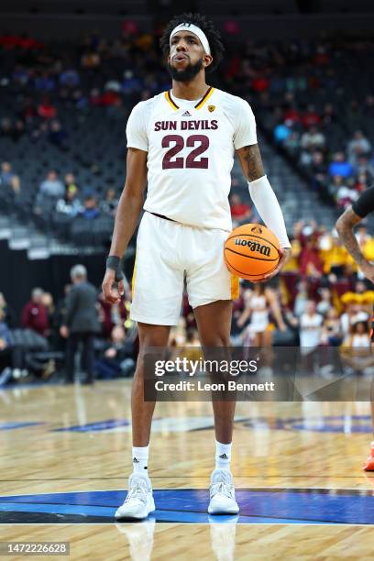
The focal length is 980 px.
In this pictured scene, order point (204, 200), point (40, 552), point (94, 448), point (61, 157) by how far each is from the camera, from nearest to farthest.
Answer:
point (40, 552) → point (204, 200) → point (94, 448) → point (61, 157)

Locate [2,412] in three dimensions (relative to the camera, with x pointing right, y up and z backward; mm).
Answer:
(-1944, -1385, -10281)

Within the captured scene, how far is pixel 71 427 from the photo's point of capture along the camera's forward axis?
336 inches

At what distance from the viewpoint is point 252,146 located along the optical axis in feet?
15.2

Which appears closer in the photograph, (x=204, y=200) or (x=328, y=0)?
(x=204, y=200)

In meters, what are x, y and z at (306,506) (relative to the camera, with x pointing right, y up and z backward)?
(0.54, -1.02, -4.43)

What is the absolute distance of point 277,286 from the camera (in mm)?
15789

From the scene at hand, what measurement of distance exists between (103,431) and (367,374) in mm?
6731

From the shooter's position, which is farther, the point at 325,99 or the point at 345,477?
the point at 325,99

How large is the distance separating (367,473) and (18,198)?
14041mm

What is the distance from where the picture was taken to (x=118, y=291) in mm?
4555

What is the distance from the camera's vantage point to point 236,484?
516 cm

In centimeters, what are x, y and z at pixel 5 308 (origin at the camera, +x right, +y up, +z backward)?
(-288, -44, -1552)

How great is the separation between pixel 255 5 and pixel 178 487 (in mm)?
24940

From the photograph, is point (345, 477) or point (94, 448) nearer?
point (345, 477)

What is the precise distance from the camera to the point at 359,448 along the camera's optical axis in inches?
260

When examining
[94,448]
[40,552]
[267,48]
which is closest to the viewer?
[40,552]

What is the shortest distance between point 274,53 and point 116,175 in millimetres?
7280

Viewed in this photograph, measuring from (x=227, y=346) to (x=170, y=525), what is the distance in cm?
89

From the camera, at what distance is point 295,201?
20203 millimetres

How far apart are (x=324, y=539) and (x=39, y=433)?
4763mm

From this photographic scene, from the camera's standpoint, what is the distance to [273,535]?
382 centimetres

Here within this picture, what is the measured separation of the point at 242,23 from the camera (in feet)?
91.0
